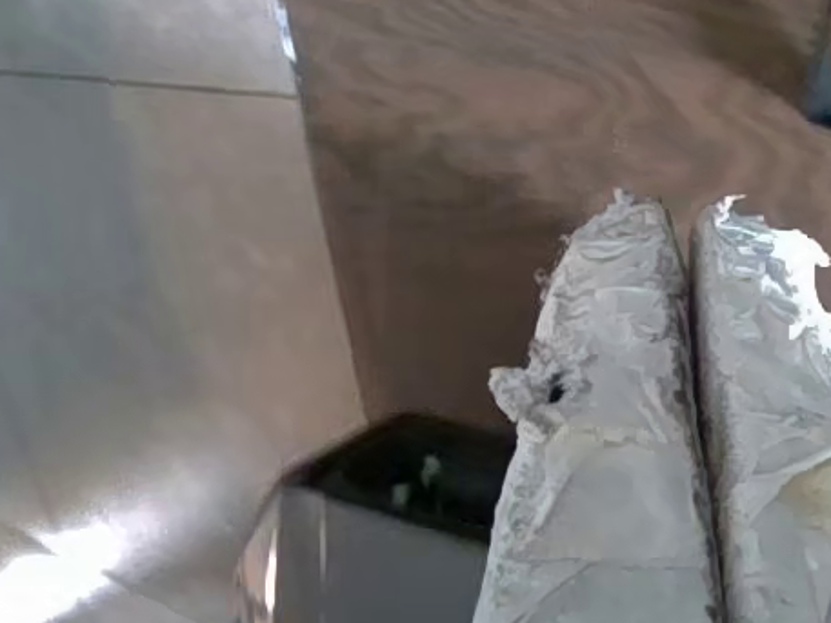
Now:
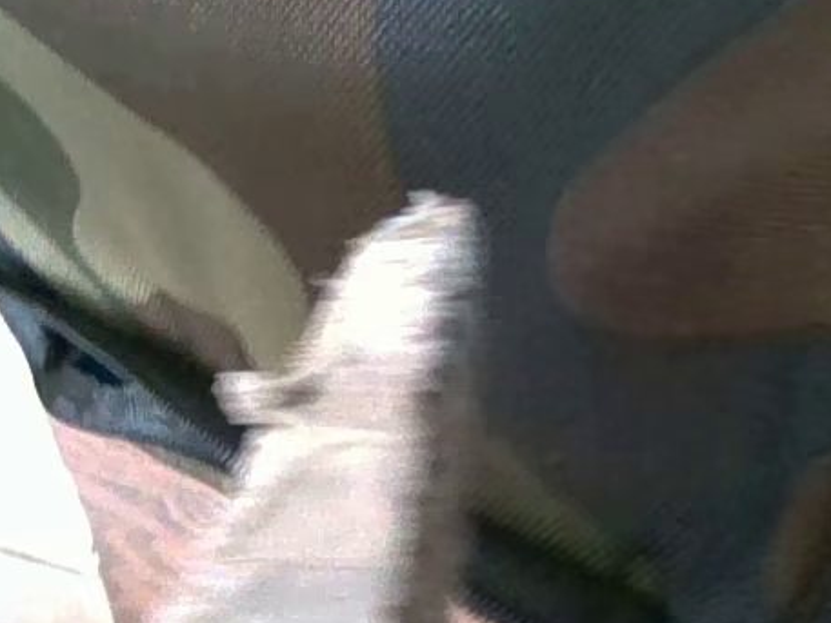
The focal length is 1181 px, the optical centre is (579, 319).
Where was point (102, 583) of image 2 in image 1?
[300, 100]
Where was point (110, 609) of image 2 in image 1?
[303, 124]
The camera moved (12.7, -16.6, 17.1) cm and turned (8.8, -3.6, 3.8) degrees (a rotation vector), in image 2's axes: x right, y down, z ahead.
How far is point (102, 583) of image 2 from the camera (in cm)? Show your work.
Same point in image 1: (300, 100)
Lens distortion: small
With the camera's turn undone = (300, 100) rotated by (-8.8, 3.6, -3.8) degrees = (373, 301)
Shift in y = 301 - 583 = -282 px
Pixels from centre = 301 - 319 = -18 px
Depth = (focal length · move down - pixels from centre · move ahead) / shift = (1181 · (-16.6) - (-18) · 17.1) / (-282) = (-19604.6 - (-307.8)) / (-282) = -19296.8 / (-282) = 68.4 cm
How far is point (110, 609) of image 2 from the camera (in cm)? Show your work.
Same point in image 1: (303, 124)
Lens distortion: small
With the camera's turn undone = (303, 124) rotated by (-8.8, 3.6, -3.8) degrees = (377, 324)
Shift in y = 324 - 609 = -285 px
Pixels from centre = 324 - 319 = 5 px
Depth = (focal length · move down - pixels from centre · move ahead) / shift = (1181 · (-16.6) - 5 · 17.1) / (-285) = (-19604.6 - 85.5) / (-285) = -19690.1 / (-285) = 69.1 cm
